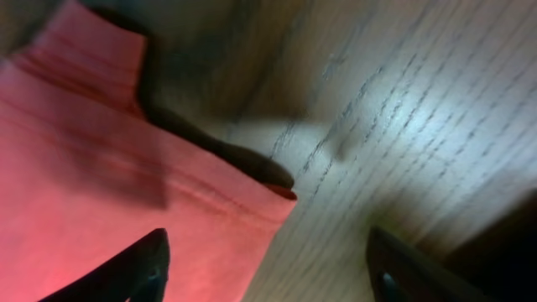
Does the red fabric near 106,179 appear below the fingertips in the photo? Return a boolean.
False.

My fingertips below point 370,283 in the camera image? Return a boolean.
False.

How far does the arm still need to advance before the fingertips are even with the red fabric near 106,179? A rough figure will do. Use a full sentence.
The axial distance from the jaws to the red fabric near 106,179 is 3 centimeters.

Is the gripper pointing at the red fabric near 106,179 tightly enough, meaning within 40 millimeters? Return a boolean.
false

